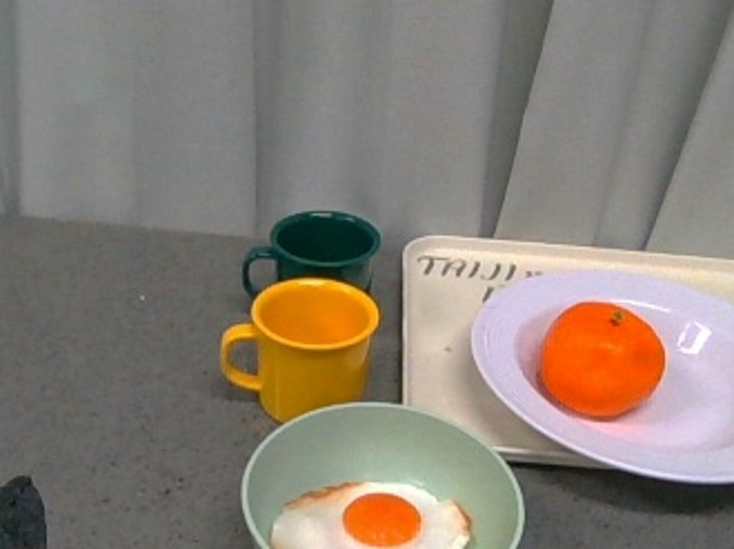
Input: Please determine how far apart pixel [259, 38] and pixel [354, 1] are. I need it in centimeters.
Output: 7.9
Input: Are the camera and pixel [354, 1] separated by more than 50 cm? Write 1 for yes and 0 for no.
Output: 1
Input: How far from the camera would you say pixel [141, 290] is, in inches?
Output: 26.7
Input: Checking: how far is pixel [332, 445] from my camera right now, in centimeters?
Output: 46.9
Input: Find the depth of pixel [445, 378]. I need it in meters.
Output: 0.602
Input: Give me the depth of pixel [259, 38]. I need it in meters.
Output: 0.693
